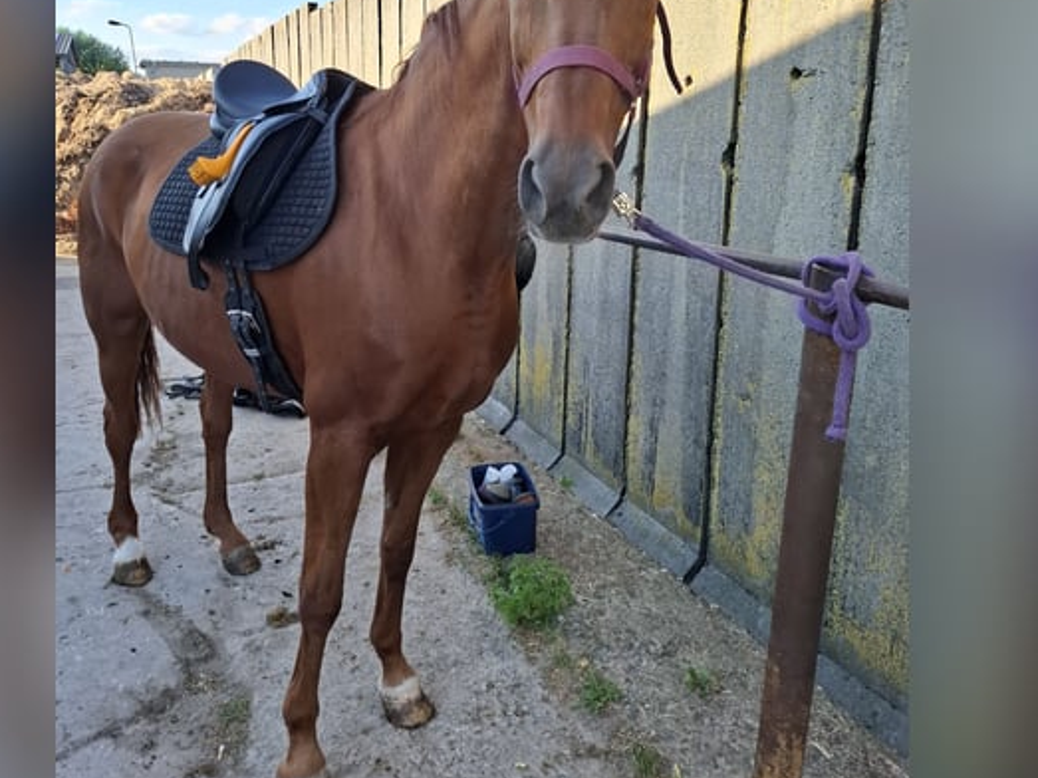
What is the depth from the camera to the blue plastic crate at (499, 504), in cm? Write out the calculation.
Edge pixels: (503, 462), (503, 557)
True size across the view ≈ 36.9 cm
Size in pixels = 557 - 462 = 95 px
Focal length ≈ 770 px
Depth = focal length × true size / size in pixels = 770 × 36.9 / 95 = 299.1 cm
